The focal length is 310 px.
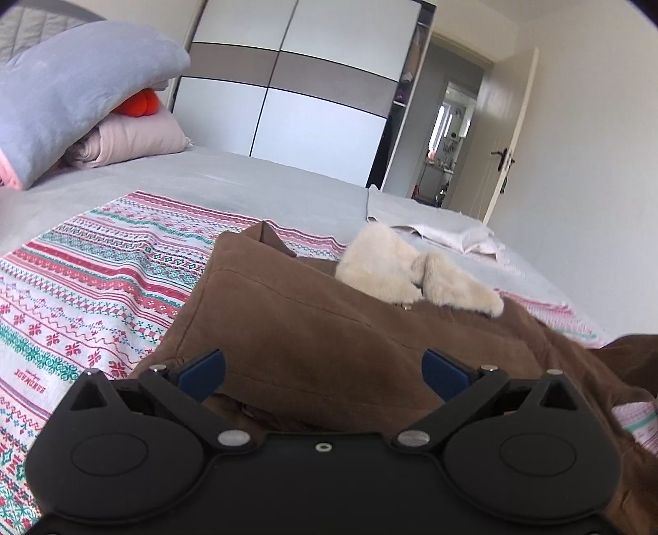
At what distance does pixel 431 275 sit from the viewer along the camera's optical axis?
451 mm

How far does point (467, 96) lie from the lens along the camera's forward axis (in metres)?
3.00

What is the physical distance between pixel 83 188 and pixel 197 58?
1.97 metres

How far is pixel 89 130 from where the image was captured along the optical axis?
57.0 centimetres

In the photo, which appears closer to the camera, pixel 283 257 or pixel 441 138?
pixel 283 257

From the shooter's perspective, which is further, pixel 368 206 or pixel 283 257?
pixel 368 206

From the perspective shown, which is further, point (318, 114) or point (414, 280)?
point (318, 114)

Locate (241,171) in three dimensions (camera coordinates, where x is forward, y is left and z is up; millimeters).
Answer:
(1011, 305, 402)

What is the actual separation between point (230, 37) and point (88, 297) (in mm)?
2361

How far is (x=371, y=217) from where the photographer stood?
2.757ft

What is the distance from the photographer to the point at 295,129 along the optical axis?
1.95 metres

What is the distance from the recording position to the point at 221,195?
2.272ft

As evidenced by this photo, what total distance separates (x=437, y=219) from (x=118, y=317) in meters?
1.09

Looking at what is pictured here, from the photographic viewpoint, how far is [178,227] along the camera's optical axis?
0.46m

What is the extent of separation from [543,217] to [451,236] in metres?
1.21

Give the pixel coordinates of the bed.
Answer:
[247, 181]

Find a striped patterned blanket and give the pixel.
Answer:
(103, 288)

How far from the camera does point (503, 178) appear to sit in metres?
1.84

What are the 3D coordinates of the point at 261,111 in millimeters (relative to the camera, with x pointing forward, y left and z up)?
(1898, 465, 1233)
